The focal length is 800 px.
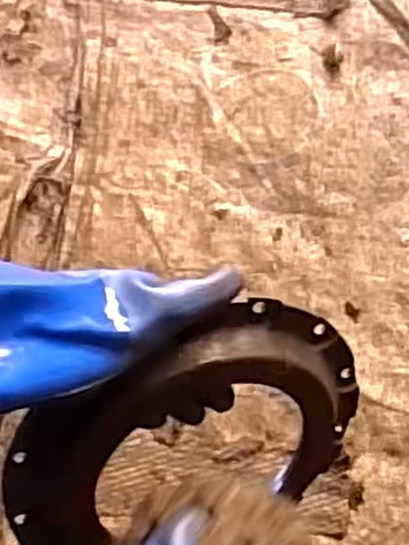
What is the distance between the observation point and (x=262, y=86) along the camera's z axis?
798mm

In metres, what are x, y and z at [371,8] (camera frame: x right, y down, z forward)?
(0.176, -0.275, 0.836)

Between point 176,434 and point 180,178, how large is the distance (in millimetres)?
244

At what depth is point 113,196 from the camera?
75.6 centimetres

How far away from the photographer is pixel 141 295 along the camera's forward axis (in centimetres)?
43.2

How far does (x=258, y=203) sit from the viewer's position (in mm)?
753

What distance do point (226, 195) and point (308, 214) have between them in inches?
3.11

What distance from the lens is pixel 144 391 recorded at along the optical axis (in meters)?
0.479

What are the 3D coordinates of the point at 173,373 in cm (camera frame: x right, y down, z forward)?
(-1.8, 6.0, 47.6)

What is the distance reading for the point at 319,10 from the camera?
836mm

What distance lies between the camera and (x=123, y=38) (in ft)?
2.717

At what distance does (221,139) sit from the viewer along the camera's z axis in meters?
0.781

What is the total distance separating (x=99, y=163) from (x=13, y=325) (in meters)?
0.410

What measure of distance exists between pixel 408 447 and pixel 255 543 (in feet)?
0.947

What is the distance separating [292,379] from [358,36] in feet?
1.492

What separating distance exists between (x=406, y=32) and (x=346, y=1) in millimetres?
71

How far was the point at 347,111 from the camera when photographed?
0.791 meters

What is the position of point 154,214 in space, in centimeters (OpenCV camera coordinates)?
(-4.4, -5.2, 74.7)
